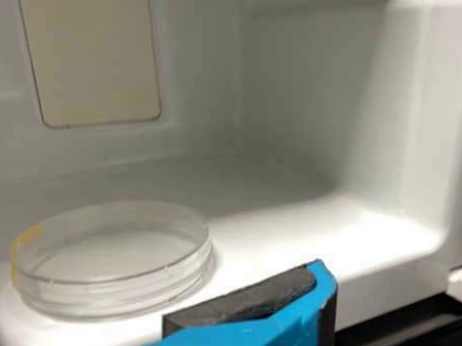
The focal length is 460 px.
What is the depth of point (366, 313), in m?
0.255
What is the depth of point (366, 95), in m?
0.301
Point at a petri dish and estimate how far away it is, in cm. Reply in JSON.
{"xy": [116, 259], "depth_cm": 25.7}
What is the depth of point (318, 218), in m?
0.313
